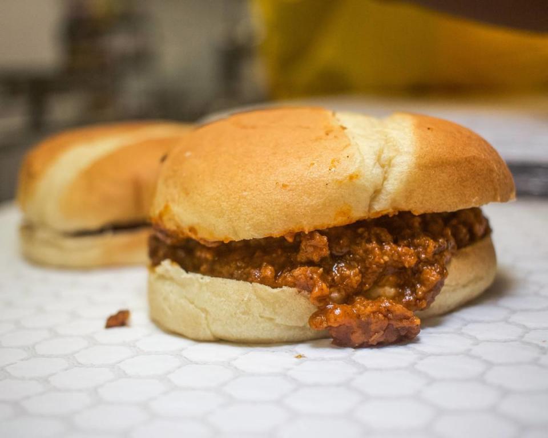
In this image, the depth of the golden brown bun at 320,173 is roughly 27.3 cm.
Based on the photo, the length of the bottom bun at 282,305 is estimated at 10.3 cm.
The overall length of the golden brown bun at 320,173 works out to 10.2 cm.
Comparing the blurred sandwich in background at 92,193 and the bottom bun at 282,305, the more distant object is the blurred sandwich in background.
